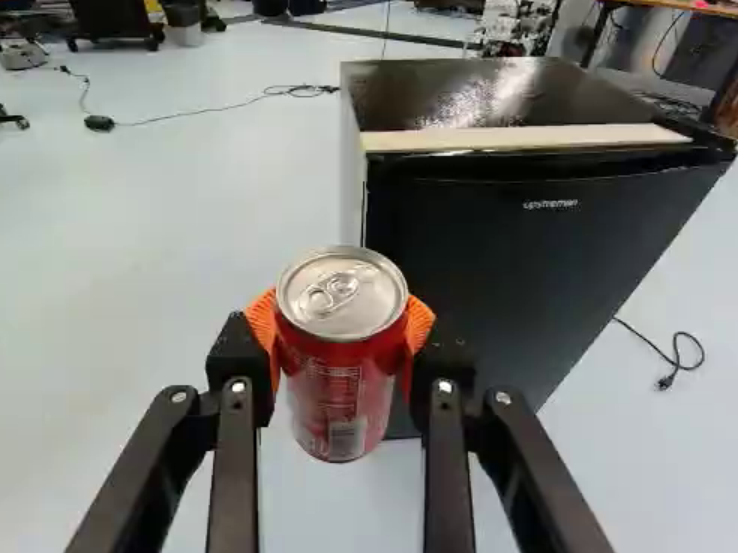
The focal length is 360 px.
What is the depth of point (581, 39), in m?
3.063
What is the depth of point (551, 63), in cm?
71.6
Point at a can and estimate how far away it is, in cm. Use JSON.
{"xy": [341, 297], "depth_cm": 15.4}
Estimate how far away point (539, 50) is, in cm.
292.6
